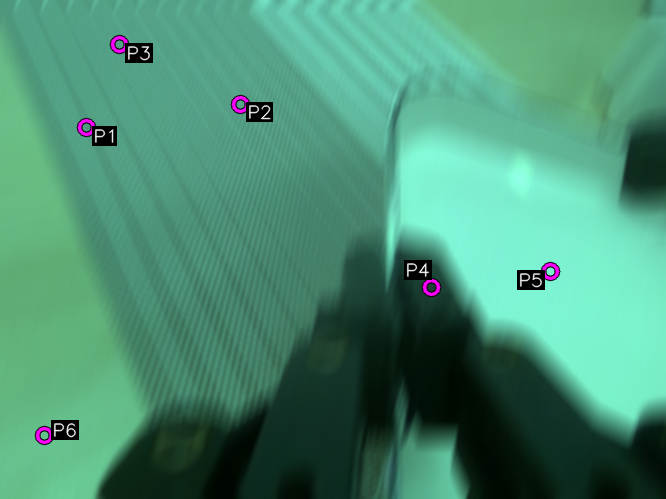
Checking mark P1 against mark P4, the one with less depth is mark P4.
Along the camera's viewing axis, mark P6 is 13 centimeters out.
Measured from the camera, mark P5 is 16 centimeters away.
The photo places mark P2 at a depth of 25 centimeters.
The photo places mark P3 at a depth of 25 centimeters.
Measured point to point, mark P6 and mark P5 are 17 centimeters apart.
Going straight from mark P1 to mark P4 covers 19 centimeters.
